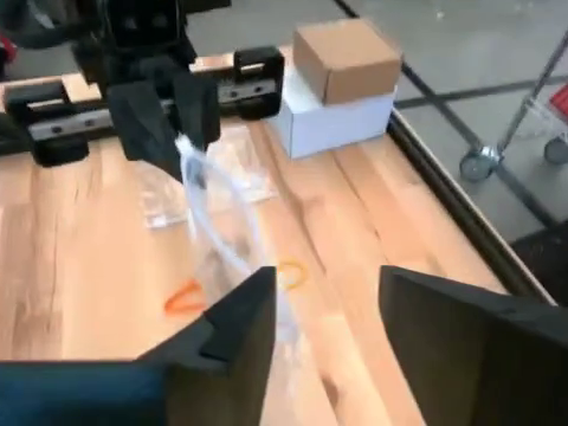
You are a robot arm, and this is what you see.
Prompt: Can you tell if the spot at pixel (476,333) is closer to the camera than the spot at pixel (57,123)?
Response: Yep

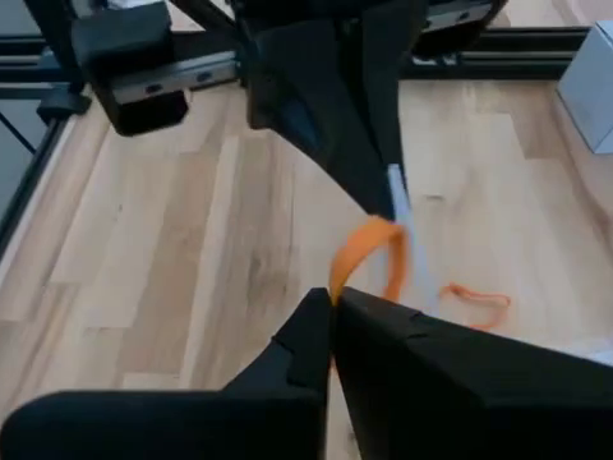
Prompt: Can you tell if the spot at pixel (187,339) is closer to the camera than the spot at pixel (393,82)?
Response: Nope

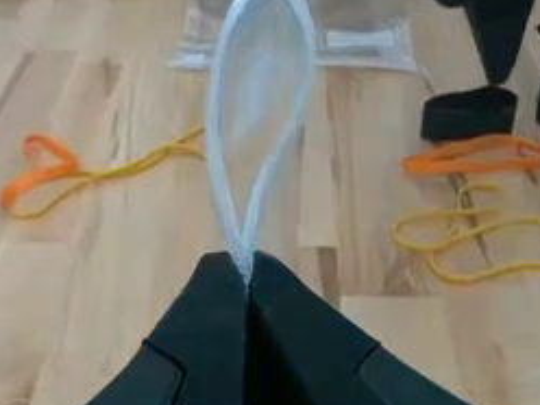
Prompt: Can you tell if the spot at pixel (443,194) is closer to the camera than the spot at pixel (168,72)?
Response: Yep

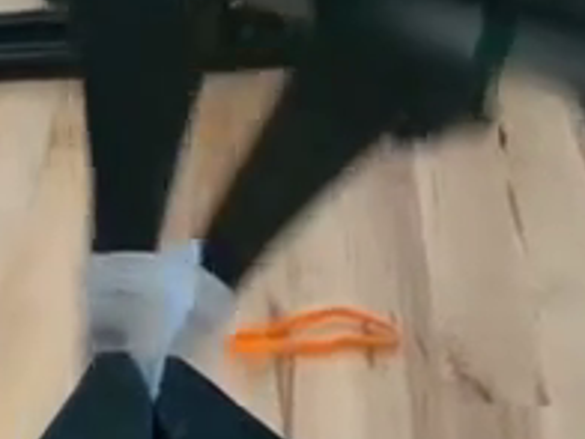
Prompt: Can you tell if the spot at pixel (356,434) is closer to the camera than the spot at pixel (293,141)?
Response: Nope

